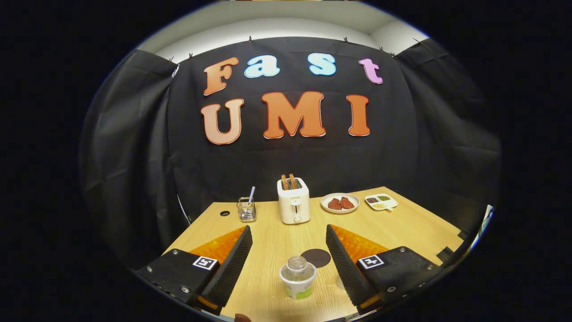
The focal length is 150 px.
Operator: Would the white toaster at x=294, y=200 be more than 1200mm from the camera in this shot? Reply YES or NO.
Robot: NO
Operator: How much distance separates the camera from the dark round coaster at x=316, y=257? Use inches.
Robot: 13.8in
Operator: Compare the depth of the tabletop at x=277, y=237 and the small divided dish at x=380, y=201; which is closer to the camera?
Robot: the tabletop
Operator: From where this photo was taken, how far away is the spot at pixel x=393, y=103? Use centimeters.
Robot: 74.0cm
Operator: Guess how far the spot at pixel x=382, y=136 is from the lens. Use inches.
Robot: 30.9in
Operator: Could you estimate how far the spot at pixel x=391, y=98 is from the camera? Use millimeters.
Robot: 734mm
